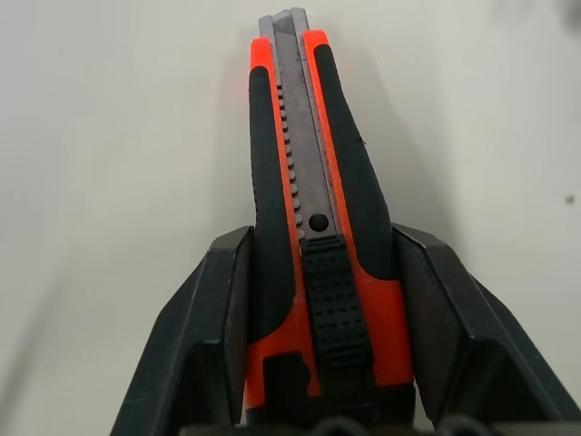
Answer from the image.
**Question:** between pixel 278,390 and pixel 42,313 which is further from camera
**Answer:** pixel 42,313

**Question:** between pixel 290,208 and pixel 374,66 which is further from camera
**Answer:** pixel 374,66

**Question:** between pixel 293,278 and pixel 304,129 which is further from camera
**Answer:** pixel 304,129

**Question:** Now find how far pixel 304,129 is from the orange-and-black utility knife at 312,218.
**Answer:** about 0.029 m

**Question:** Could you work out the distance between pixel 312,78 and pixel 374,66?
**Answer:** about 0.041 m

